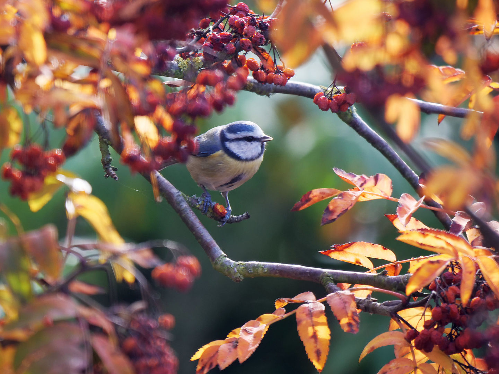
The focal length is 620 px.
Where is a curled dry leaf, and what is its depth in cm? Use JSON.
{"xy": [467, 278], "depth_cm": 39.9}
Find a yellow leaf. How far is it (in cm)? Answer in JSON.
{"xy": [349, 258], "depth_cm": 50.4}
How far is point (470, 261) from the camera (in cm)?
40.4
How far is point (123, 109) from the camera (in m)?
0.343
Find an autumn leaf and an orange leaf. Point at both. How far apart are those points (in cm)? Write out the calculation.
Autumn leaf: pixel (367, 250), depth ≈ 50.1 cm
Orange leaf: pixel (435, 241), depth ≈ 40.1 cm
Gap across the image ≈ 3.0 cm
Depth gap = 50.1 − 40.1 = 10.0 cm
Total distance = √(gap across the image² + depth gap²) = √(3.0² + 10.0²) = 10.4 cm
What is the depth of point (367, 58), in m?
0.345
